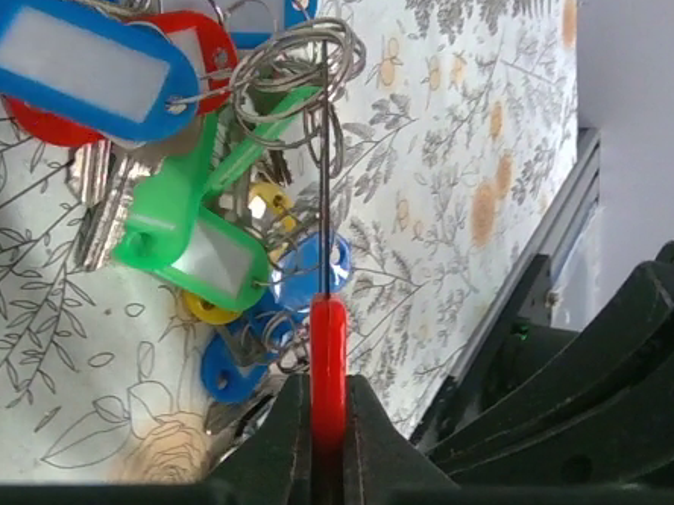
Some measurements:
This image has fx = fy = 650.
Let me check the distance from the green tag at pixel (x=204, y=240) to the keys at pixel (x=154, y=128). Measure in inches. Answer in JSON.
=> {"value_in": 1.7}
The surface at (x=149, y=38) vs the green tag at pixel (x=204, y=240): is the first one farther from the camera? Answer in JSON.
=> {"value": false}
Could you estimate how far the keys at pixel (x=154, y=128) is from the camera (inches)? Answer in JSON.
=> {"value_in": 5.2}
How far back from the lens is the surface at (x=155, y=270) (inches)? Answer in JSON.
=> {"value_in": 6.4}
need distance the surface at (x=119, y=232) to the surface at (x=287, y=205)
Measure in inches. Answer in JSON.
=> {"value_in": 2.7}
